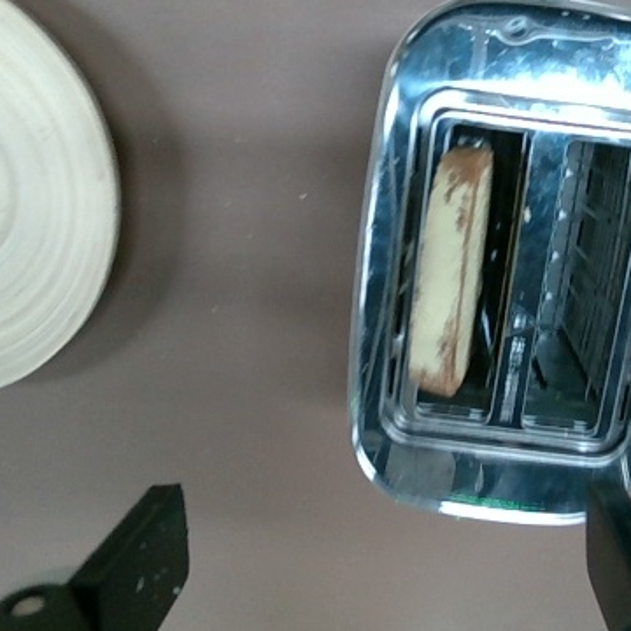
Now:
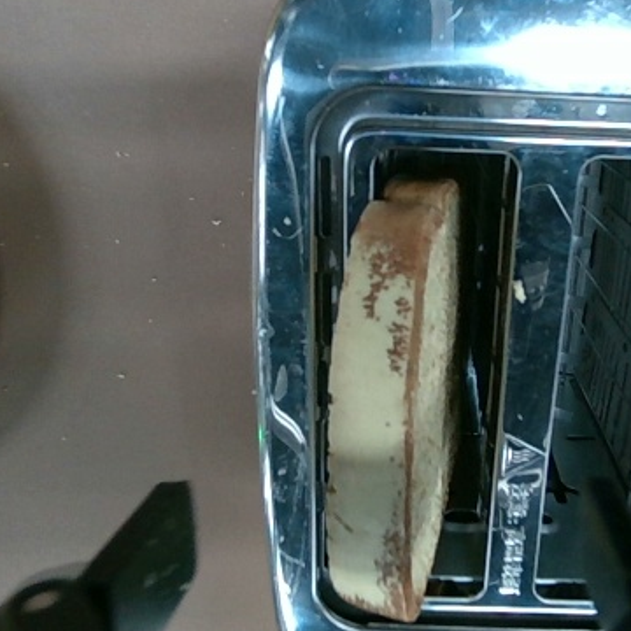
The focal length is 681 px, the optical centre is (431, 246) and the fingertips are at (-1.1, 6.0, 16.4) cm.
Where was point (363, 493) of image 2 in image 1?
[436, 294]
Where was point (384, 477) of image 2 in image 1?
[448, 288]
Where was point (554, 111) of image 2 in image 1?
[554, 110]
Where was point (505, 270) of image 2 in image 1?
[518, 208]
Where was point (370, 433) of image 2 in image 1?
[443, 262]
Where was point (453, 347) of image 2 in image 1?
[486, 238]
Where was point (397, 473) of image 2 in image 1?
[455, 287]
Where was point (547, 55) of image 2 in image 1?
[552, 79]
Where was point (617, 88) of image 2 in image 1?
[590, 101]
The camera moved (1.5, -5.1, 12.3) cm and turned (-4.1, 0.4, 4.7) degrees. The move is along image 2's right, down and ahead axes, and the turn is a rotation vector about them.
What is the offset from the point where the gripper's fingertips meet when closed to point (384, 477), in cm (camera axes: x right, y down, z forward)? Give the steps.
Match in image 1: (448, 288)
Lens distortion: small
Corrected for the turn = (448, 288) rotated by (4.1, -0.4, -4.7) degrees = (445, 238)
Disparity in y = 238 − 477 = -239 px
Pixels from centre = 238 − 246 = -8 px
Depth = (focal length × move down − pixels from centre × move ahead) ÷ disparity = (681 × (-5.1) − (-8) × 12.3) ÷ (-239) = (-3473.1 − (-98.4)) ÷ (-239) = -3374.7 ÷ (-239) = 14.1 cm
Right of the camera = (x − centre x) × depth ÷ focal length = (384 − 431) × 14.1 ÷ 681 = -1.0 cm
Down from the camera = (y − centre y) × depth ÷ focal length = (477 − 246) × 14.1 ÷ 681 = 4.8 cm
From the fingertips = (right, down, depth) − fingertips = (-1.0, 4.8, 14.1) − (-1.1, 6.0, 16.4) = (0.1, -1.2, -2.3) cm
Between the fingers? maybe
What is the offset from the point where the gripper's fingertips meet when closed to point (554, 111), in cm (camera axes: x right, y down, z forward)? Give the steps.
Match in image 1: (554, 110)
Lens distortion: small
Corrected for the turn = (554, 110) rotated by (4.1, -0.4, -4.7) degrees = (537, 49)
Disparity in y = 49 − 111 = -62 px
Pixels from centre = 49 − 246 = -197 px
Depth = (focal length × move down − pixels from centre × move ahead) ÷ disparity = (681 × (-5.1) − (-197) × 12.3) ÷ (-62) = (-3473.1 − (-2423.1)) ÷ (-62) = -1050 ÷ (-62) = 16.9 cm
Right of the camera = (x − centre x) × depth ÷ focal length = (554 − 431) × 16.9 ÷ 681 = 3.1 cm
Down from the camera = (y − centre y) × depth ÷ focal length = (111 − 246) × 16.9 ÷ 681 = -3.4 cm
From the fingertips = (right, down, depth) − fingertips = (3.1, -3.4, 16.9) − (-1.1, 6.0, 16.4) = (4.2, -9.4, 0.5) cm
Between the fingers? no
